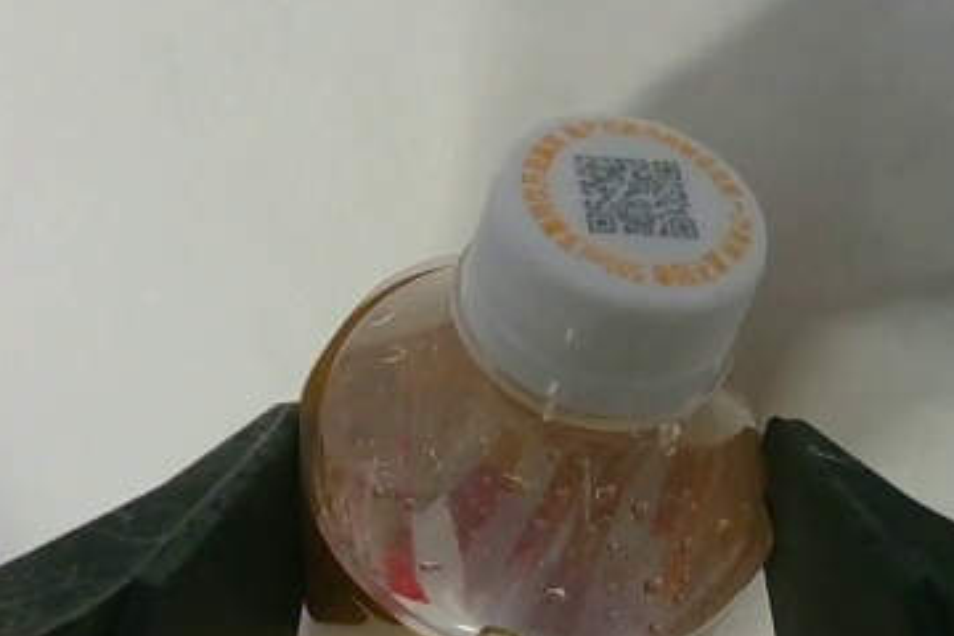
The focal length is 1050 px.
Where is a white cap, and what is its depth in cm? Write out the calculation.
Location: (613, 261)
Endpoints: (482, 216), (741, 318)
Size in the image = √((741 − 482)² + (318 − 216)²) = 278 px
True size ≈ 2.8 cm
Depth = focal length × true size ÷ size in the image = 1050 × 2.8 ÷ 278 = 10.6 cm
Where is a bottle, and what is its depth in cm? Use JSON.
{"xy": [539, 526], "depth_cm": 11.2}
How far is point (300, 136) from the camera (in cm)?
22.2
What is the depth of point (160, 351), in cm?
32.8
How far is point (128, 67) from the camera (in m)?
0.249
